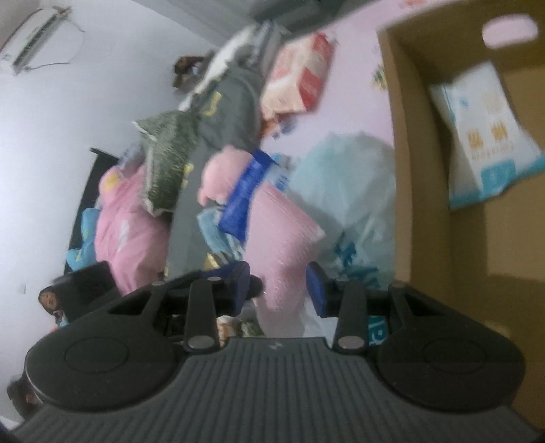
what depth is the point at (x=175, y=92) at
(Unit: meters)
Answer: 2.495
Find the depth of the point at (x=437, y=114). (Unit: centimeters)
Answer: 22.3
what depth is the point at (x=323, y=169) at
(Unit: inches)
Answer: 8.2
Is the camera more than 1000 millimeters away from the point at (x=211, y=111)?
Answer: No.
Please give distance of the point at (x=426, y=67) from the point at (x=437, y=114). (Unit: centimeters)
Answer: 5.5
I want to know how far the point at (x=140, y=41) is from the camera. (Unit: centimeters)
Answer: 206.3
